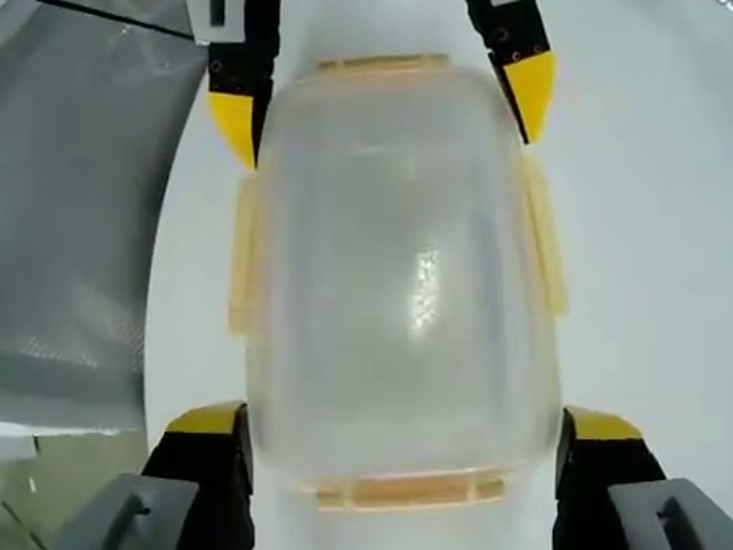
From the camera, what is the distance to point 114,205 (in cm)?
21.2

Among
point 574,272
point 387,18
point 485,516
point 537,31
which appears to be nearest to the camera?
point 537,31

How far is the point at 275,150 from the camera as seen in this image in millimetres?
154

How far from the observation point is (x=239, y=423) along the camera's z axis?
3.67 inches

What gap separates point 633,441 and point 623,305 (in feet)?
0.421

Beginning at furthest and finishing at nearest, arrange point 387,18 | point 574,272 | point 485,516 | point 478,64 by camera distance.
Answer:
1. point 387,18
2. point 478,64
3. point 574,272
4. point 485,516

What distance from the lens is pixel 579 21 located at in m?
0.222

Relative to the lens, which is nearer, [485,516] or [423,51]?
[485,516]

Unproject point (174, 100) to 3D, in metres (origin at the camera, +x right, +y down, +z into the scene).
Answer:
(-0.182, -0.157, 0.253)

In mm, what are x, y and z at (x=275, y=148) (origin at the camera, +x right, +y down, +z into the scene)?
(-45, -60, 155)

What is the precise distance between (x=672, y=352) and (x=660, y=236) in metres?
0.079

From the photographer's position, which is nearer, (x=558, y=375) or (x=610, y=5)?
(x=558, y=375)

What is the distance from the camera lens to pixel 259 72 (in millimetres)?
111

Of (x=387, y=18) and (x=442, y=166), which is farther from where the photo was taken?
(x=387, y=18)

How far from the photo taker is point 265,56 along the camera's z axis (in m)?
0.107

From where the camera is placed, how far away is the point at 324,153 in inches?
5.96

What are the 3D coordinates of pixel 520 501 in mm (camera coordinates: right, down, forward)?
(81, 126, 145)

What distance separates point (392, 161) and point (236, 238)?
109mm

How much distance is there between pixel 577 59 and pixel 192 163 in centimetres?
32.3

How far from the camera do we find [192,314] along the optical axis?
19.3 cm

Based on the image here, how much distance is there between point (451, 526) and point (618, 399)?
11.9 cm

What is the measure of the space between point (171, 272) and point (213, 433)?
0.496 ft

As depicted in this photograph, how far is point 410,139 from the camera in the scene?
0.486ft
